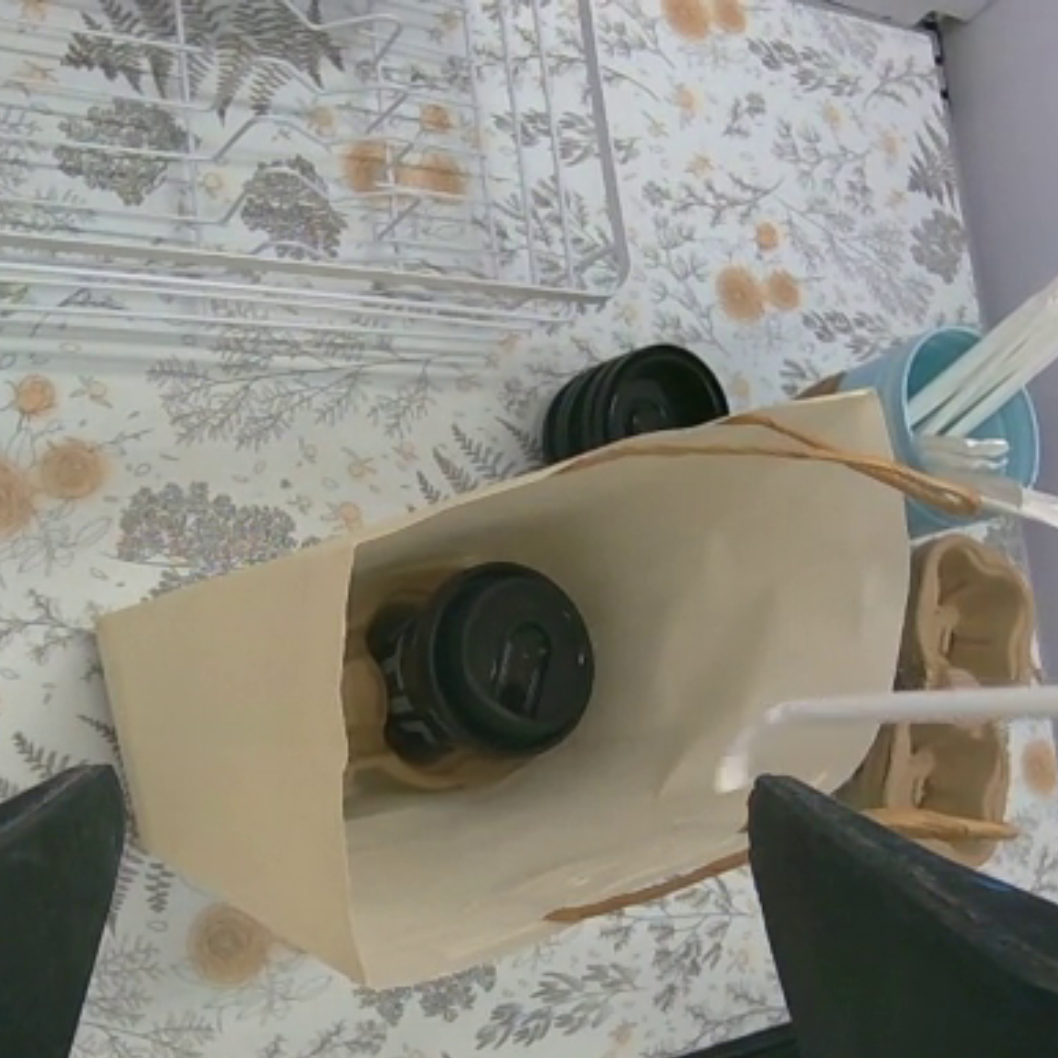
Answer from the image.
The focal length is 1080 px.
- width across the black cup at [483, 664]: 9 cm.
- d(the bag at [733, 574], the black cup at [483, 664]): 11 cm.
- estimated depth of the black cup at [483, 664]: 46 cm.
